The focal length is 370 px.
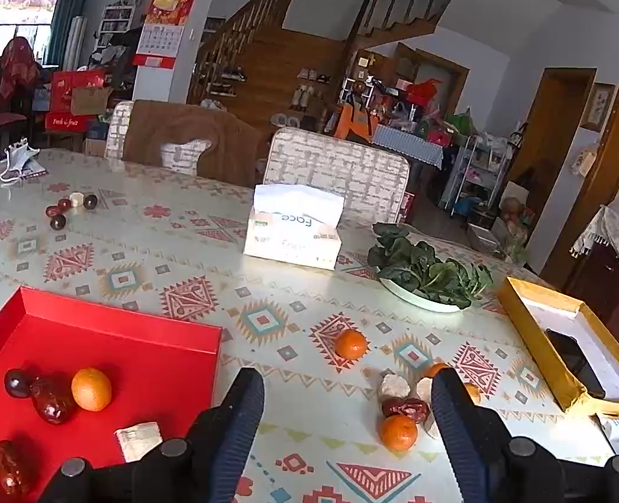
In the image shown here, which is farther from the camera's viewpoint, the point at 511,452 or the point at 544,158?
the point at 544,158

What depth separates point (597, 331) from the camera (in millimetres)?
545

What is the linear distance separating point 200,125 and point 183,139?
63 millimetres

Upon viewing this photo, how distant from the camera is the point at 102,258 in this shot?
43.5 cm

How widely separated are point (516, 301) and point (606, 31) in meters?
3.52

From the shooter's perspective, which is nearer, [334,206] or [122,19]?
[334,206]

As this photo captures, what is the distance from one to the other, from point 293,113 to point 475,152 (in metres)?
2.05

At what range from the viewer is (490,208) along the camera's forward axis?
12.154 feet

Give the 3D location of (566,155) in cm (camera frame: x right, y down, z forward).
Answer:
(228.9, -93.0, 262.8)

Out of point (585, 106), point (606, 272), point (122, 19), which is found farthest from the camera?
point (122, 19)

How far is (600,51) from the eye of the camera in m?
2.14

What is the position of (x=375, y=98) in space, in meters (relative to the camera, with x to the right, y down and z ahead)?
(0.531, -1.310, 2.871)

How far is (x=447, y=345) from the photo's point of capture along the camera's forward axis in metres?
0.45

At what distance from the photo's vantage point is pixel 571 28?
260.9 centimetres

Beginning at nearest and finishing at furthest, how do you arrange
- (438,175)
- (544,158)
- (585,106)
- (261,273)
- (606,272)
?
1. (261,273)
2. (606,272)
3. (585,106)
4. (544,158)
5. (438,175)

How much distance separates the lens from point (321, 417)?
304 millimetres

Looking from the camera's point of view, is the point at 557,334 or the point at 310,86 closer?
the point at 557,334

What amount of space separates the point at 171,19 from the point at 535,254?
3.54 meters

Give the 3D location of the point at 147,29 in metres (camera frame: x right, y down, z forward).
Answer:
(-1.238, -1.646, 2.138)

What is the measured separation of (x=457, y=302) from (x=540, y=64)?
14.149 feet

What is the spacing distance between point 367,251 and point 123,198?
0.47m

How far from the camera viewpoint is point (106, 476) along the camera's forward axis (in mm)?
65

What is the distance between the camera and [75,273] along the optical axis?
1.287 feet
